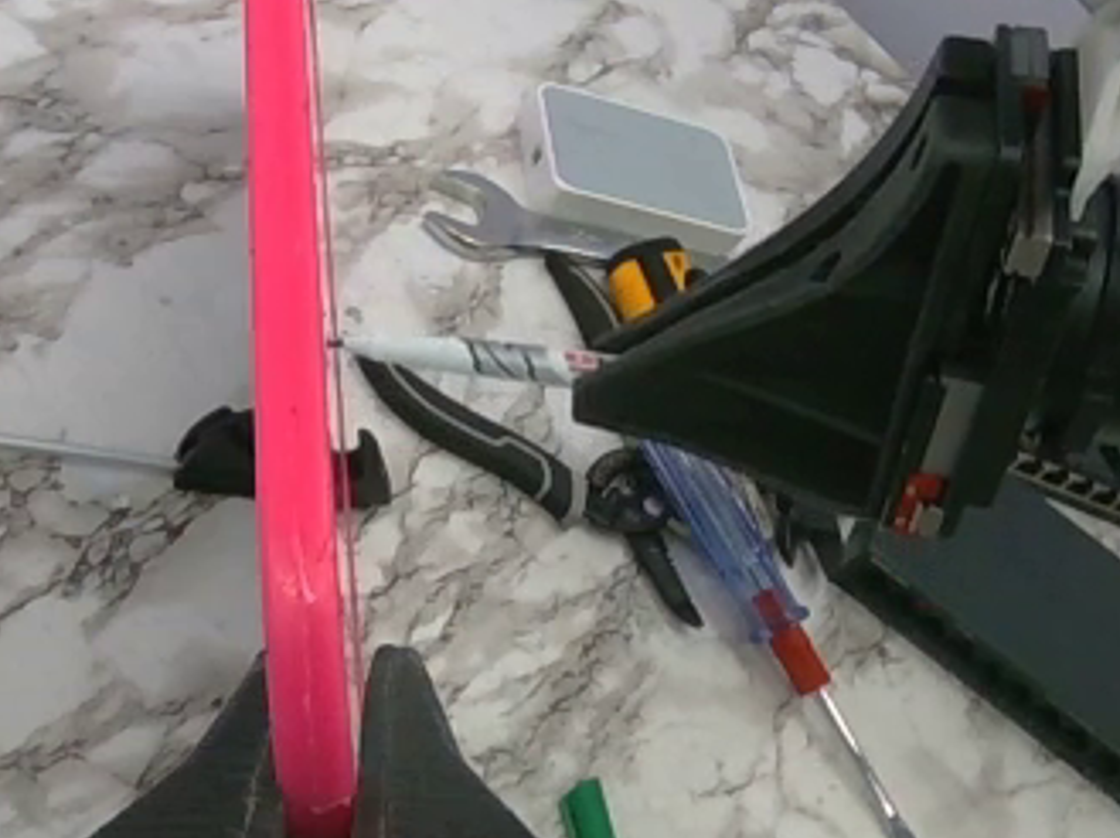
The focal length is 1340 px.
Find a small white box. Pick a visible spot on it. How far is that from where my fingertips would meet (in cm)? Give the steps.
Where the fingertips would meet: at (342, 680), depth ≈ 14.9 cm
Small white box: at (614, 168), depth ≈ 59.5 cm
Ahead = object depth - fingertip depth = 59.5 - 14.9 = 44.6 cm
Right of the fingertips ≈ 10.1 cm
Down from the fingertips ≈ -17.1 cm
Straight-line distance = √(ahead² + right² + down²) = √(44.6² + 10.1² + (-17.1)²) = 48.8 cm
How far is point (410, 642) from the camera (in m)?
0.45
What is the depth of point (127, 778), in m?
0.39
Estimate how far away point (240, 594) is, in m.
0.44
